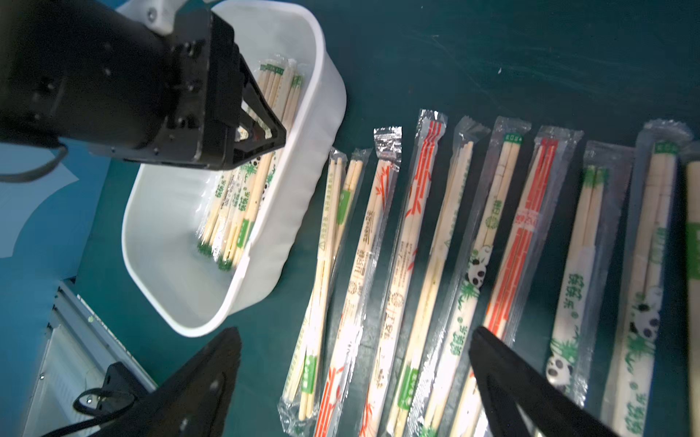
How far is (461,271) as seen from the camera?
171 millimetres

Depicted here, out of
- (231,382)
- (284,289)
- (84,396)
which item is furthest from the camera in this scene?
(84,396)

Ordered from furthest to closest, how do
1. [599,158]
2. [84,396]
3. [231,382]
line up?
[84,396] > [599,158] > [231,382]

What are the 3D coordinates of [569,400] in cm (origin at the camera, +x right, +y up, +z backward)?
(5.6, -4.6, -6.3)

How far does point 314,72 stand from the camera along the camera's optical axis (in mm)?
163

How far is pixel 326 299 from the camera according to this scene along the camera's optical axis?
0.207 m

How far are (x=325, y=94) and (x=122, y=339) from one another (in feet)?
1.293

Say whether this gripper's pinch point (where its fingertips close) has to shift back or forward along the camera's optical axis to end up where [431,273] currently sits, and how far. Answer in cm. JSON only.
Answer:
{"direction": "forward", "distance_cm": 8.1}

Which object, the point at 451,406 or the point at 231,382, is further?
the point at 451,406

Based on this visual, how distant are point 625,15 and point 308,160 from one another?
0.731 feet

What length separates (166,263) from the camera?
244 mm

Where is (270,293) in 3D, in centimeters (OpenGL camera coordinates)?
(-7.5, -7.6, -23.4)

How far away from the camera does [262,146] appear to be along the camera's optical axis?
173 millimetres

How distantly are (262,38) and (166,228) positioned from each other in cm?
21.1

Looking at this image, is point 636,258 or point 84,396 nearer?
point 636,258

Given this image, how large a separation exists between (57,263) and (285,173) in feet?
1.599

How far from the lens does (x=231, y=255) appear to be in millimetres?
255

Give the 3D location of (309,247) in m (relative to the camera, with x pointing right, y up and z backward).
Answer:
(-0.036, -0.033, -0.224)

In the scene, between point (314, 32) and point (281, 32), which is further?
point (281, 32)

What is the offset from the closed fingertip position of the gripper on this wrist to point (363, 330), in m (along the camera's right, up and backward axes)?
(0.011, -0.039, -0.098)

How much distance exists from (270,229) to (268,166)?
0.089 meters

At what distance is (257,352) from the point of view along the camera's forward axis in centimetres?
23.2

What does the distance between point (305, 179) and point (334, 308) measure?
0.104 m

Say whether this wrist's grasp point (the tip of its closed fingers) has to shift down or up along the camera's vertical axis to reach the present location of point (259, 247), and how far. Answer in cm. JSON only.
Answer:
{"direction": "up", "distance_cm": 2.4}

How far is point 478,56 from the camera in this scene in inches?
7.24

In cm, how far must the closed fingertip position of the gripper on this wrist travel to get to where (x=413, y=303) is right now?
9.9

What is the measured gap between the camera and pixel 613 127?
147mm
